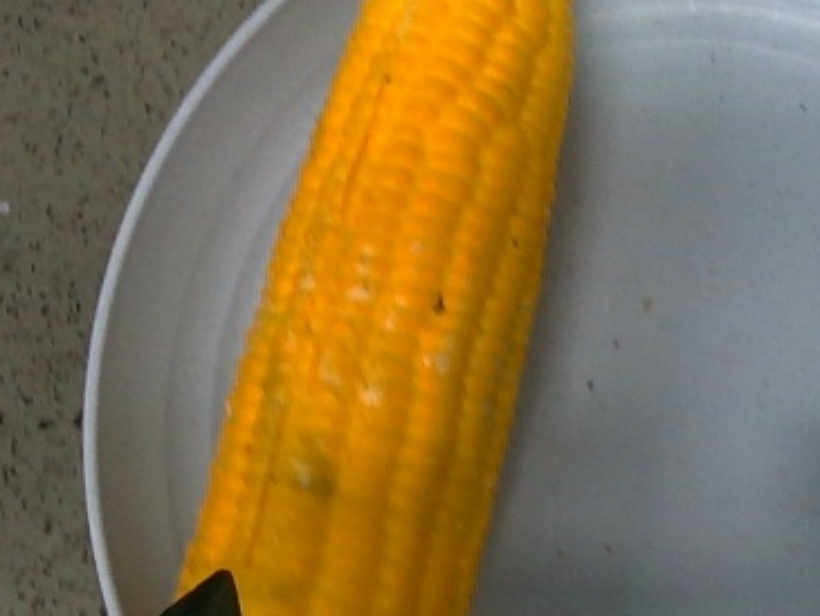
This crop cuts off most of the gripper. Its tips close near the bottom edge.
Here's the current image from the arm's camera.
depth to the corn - 141 millimetres.
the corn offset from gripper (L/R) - Left: 30 millimetres.
